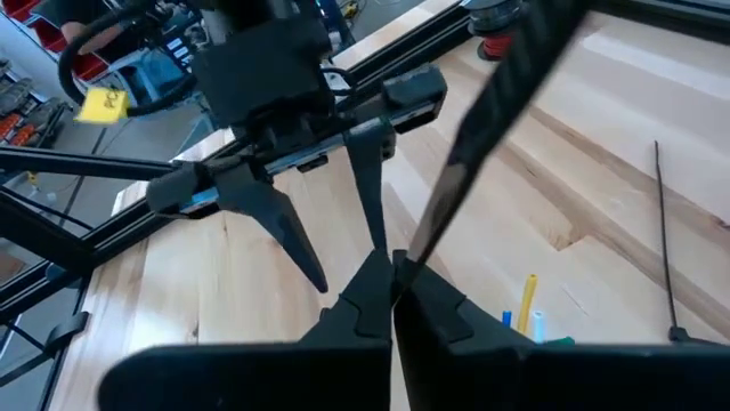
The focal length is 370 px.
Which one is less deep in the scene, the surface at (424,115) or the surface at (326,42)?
Pretty sure it's the surface at (326,42).

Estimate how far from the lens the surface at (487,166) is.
It's about 33.6 centimetres away.

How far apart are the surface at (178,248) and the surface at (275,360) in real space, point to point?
Estimated: 49.1 centimetres.

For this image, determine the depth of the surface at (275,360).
It's 3.5 centimetres away.

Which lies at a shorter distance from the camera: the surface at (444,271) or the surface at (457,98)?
the surface at (444,271)

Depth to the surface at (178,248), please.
It's 46.8 centimetres away.

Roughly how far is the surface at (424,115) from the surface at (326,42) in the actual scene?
Somewhere around 8.6 centimetres.

